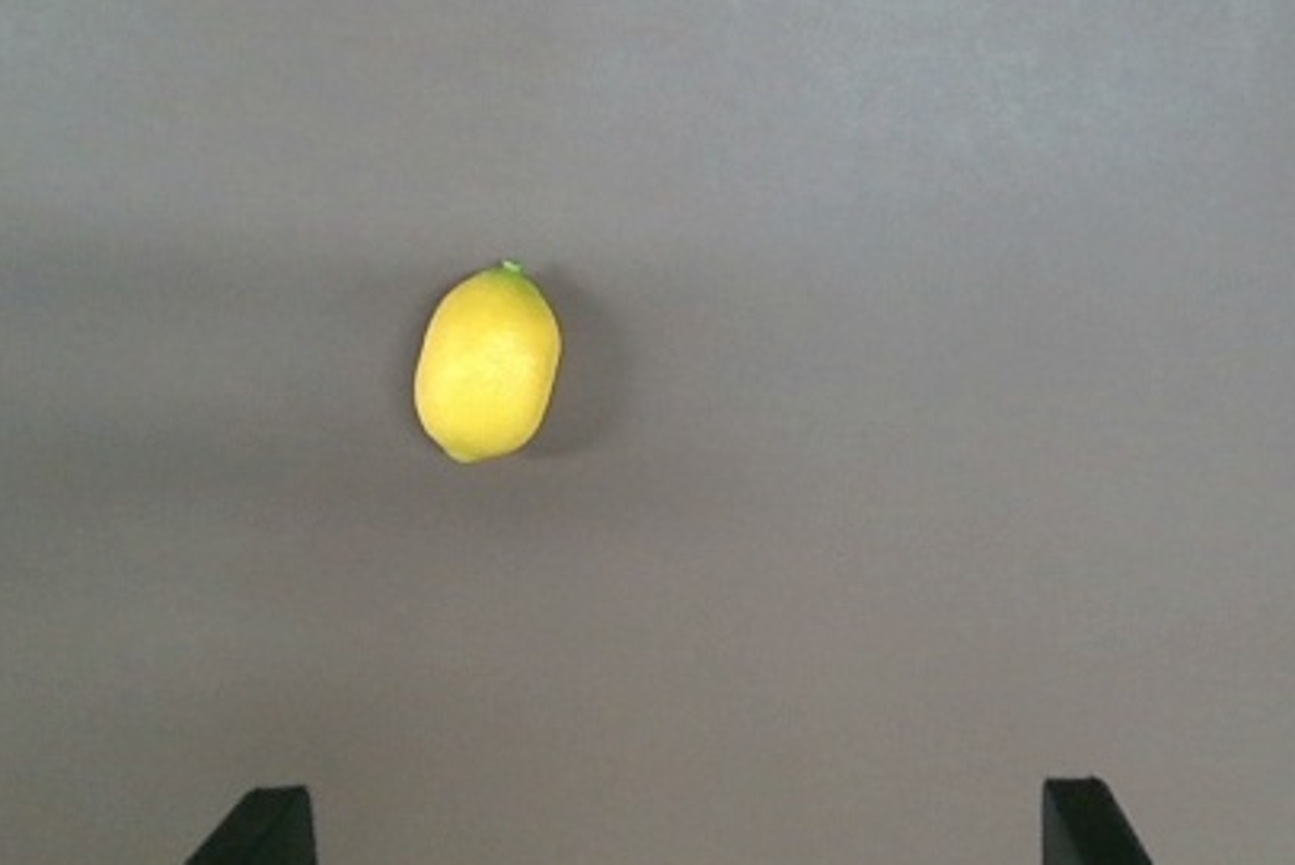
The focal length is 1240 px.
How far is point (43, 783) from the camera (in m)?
0.63
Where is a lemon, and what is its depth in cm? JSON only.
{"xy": [489, 343], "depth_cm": 53.8}
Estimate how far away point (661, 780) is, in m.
0.64
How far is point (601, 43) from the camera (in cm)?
57.2
